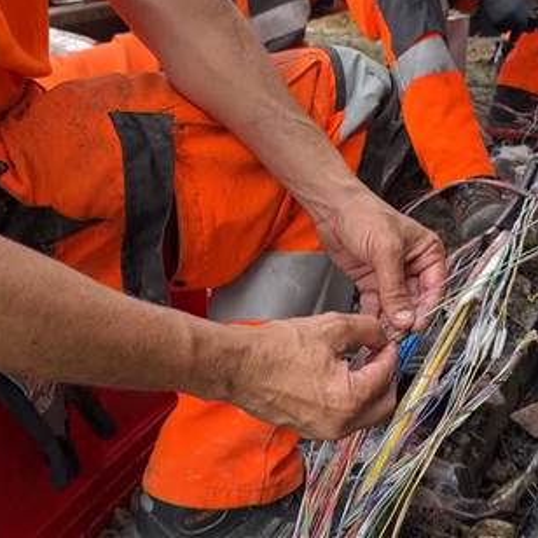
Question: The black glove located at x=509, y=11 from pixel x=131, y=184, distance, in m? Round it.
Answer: 1.33

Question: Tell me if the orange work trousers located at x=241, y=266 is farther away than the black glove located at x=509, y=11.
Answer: No

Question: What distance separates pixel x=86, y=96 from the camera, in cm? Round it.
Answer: 131

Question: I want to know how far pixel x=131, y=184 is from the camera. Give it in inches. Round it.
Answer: 49

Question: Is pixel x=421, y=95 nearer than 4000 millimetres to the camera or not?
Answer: Yes

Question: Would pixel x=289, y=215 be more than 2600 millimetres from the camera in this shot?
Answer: No

